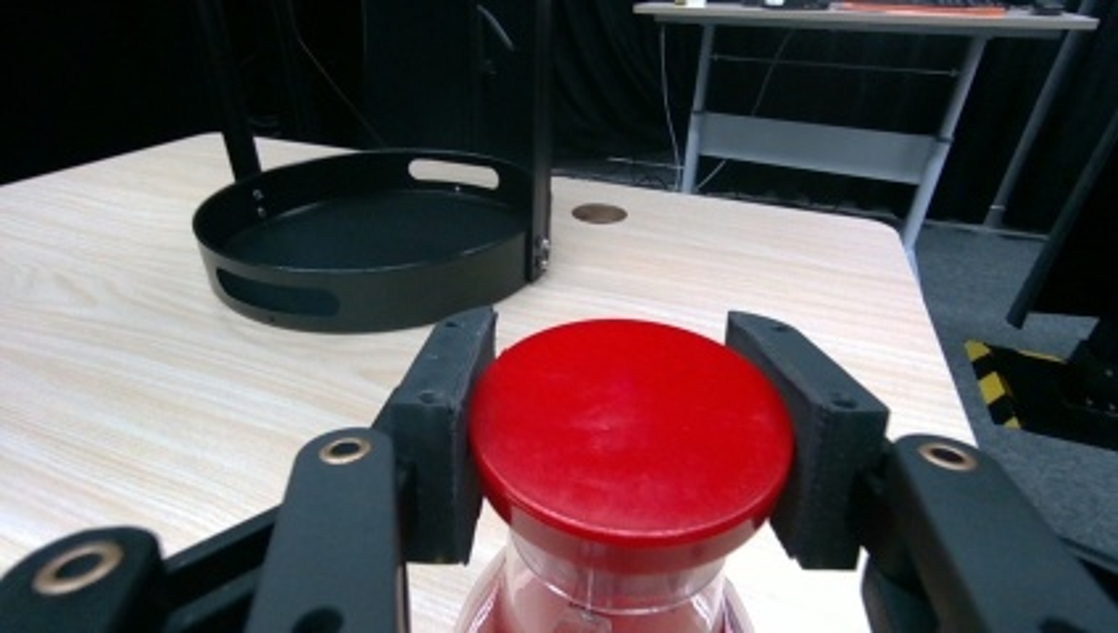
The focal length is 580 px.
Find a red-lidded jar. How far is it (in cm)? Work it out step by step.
Position in the image: (631, 428)
Endpoints: (479, 471), (780, 489)
Size in the image = sqrt((780 - 479)^2 + (489 - 471)^2) = 302 px
Actual size ≈ 3.6 cm
Distance from the camera = focal length * actual size / size in the image = 580 * 3.6 / 302 = 6.9 cm
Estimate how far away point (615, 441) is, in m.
0.073
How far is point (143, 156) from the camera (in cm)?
63.2
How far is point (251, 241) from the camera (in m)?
0.447
